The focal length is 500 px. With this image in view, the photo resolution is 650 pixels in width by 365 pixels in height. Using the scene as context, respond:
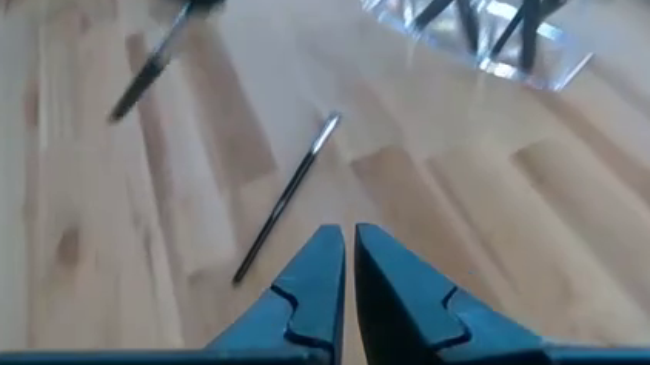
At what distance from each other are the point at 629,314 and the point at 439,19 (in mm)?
248

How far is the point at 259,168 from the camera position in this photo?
13.48 inches

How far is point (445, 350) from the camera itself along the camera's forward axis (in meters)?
0.06

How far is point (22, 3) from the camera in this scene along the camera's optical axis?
0.54m

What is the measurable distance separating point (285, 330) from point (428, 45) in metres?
0.35

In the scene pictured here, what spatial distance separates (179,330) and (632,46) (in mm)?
349

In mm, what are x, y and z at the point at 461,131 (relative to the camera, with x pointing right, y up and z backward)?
(89, 34, -331)

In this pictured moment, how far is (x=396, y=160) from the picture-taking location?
32.7 centimetres

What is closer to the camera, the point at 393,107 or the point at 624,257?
the point at 624,257

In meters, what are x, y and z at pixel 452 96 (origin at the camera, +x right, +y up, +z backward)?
(0.088, 0.060, -0.350)

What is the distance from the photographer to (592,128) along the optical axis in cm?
31.5

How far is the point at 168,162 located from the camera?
0.36m

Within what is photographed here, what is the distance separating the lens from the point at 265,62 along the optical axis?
16.03 inches

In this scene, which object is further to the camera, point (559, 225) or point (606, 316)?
point (559, 225)

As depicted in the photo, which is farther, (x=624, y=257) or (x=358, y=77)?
(x=358, y=77)

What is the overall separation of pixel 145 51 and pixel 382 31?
0.21 meters

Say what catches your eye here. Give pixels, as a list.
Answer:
- clear holder [479, 46]
- slim brush [150, 62]

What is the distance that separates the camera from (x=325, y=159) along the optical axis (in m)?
0.34
